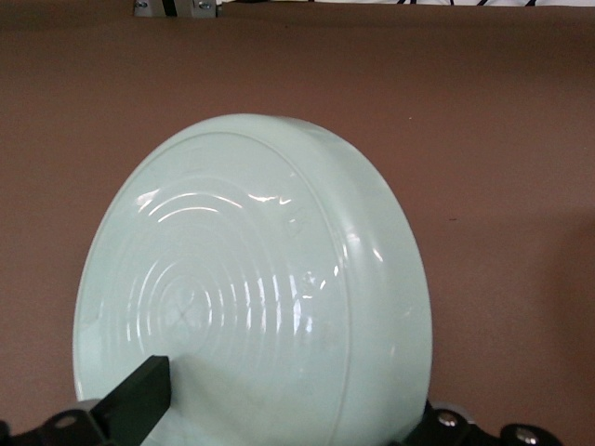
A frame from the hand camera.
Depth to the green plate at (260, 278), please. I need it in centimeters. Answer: 12.4
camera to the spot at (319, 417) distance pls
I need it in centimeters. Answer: 10.6
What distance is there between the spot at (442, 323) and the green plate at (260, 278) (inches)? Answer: 6.2
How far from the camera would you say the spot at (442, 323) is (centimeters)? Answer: 23.2
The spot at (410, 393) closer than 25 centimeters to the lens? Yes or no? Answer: Yes.
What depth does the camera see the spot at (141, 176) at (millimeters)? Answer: 162
